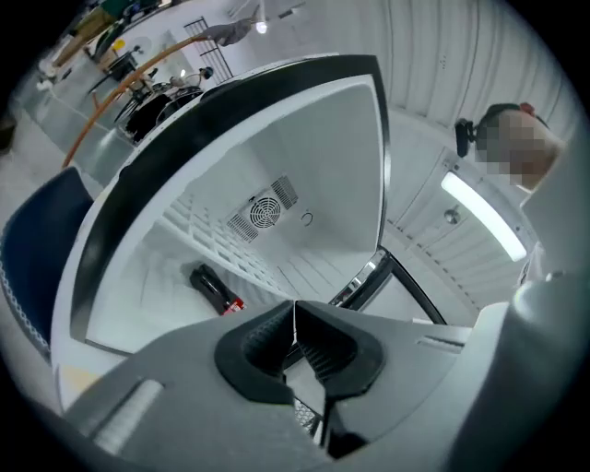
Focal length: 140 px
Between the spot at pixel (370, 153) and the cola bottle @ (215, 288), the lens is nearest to the spot at pixel (370, 153).
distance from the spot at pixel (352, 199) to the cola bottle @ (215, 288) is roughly 14.0 inches
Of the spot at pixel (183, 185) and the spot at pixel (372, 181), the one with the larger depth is the spot at pixel (372, 181).
